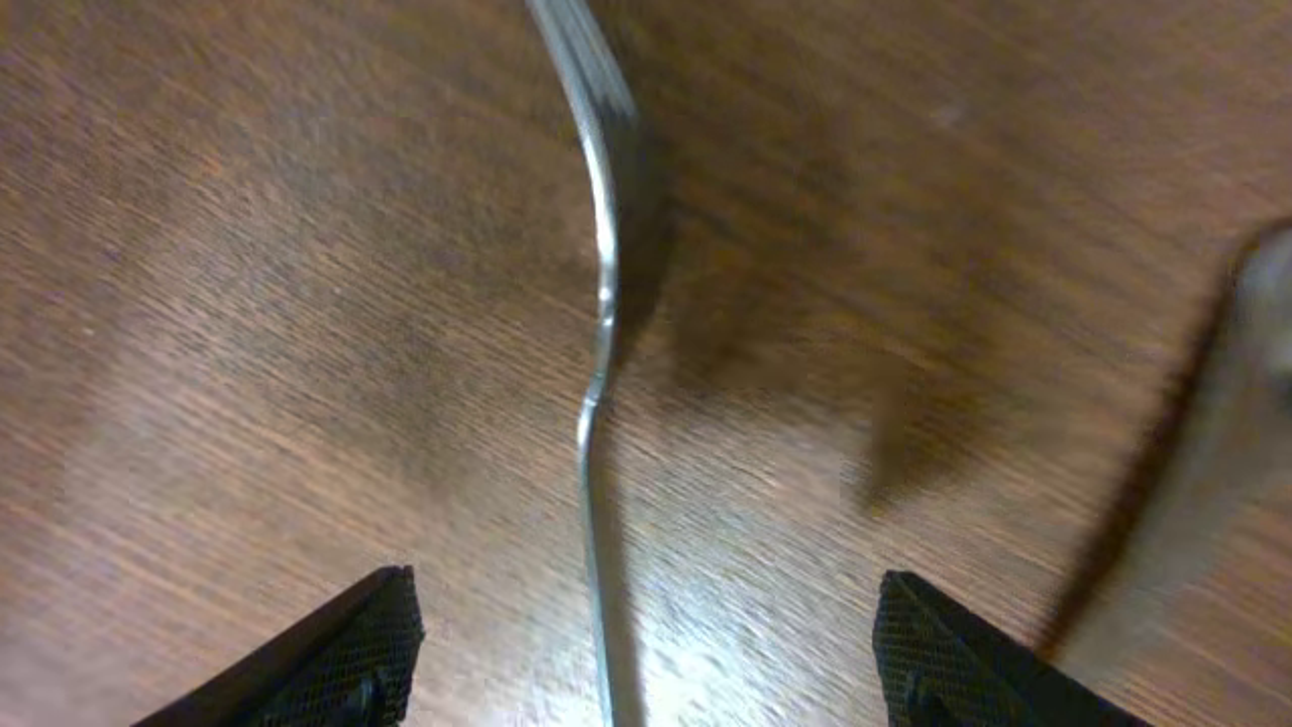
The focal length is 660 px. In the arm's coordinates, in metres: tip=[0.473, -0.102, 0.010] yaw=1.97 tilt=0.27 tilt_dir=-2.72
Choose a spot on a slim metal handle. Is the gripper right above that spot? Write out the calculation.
Slim metal handle: at (588, 461)
Where the gripper would land: (640, 547)
Gap right in the picture ~ -0.009 m
Gap up in the picture ~ 0.016 m
Picture right, in the arm's axes = (cos(yaw), sin(yaw)) = (cos(1.97), sin(1.97)) = (-0.389, 0.921)
Picture up, in the arm's axes = (-sin(yaw), cos(yaw)) = (-0.921, -0.389)
Move = gap right * picture right + gap up * picture up = -0.009 * (-0.389, 0.921) + 0.016 * (-0.921, -0.389) = (-0.011, -0.015) m
New position = tip + move = (0.473, -0.102) + (-0.011, -0.015) = (0.462, -0.117) m
Distance to move = sqrt((-0.011)**2 + (-0.015)**2) = 0.019 m
Lined up (within 0.02 m)? 0.019 < 0.02, so yes
